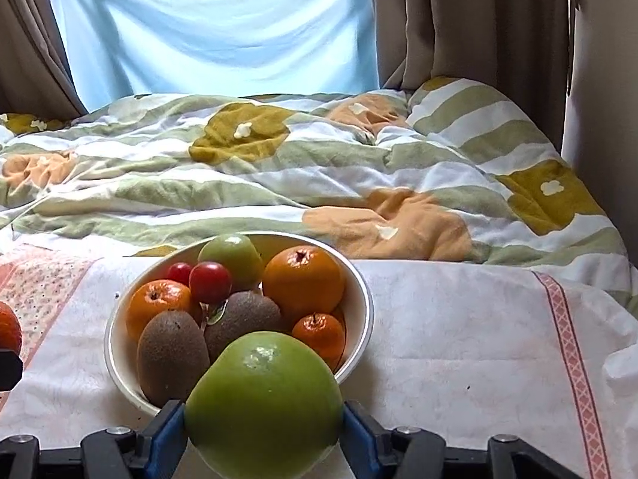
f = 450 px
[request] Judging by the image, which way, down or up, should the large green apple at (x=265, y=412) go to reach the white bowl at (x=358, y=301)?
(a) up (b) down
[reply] (a) up
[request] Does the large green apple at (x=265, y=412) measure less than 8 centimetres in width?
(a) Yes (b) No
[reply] (a) Yes
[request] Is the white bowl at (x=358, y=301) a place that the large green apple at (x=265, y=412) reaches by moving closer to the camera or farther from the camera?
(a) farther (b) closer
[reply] (a) farther
